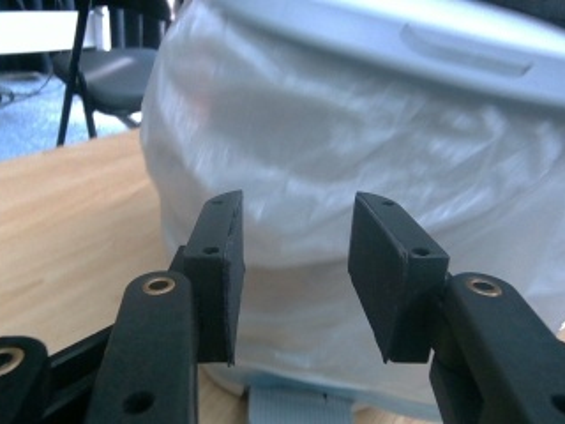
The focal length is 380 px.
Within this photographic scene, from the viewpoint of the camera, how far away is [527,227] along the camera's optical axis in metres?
0.14

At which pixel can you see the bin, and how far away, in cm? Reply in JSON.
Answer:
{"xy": [384, 166], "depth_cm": 12.5}

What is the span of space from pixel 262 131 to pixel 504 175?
8.0 cm

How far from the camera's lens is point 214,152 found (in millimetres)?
136

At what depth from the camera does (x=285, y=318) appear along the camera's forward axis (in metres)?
0.19

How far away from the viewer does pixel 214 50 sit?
12.4cm

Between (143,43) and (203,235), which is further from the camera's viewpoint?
(143,43)

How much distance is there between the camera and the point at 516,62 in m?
0.12

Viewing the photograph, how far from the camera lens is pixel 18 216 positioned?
36.1 cm

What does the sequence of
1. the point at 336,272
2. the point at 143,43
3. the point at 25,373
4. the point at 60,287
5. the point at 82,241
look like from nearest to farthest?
the point at 25,373
the point at 336,272
the point at 60,287
the point at 82,241
the point at 143,43

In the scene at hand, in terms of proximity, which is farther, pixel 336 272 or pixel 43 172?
pixel 43 172

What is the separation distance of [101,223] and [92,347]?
0.35 metres

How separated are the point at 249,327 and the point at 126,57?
1.23 m

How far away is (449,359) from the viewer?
72mm

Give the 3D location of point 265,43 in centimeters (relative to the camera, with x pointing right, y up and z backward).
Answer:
(-0.5, 5.3, -12.0)

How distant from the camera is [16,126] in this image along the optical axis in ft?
5.10

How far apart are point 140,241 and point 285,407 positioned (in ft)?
0.69

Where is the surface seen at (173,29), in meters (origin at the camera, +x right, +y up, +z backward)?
(-0.039, 0.065, -0.134)
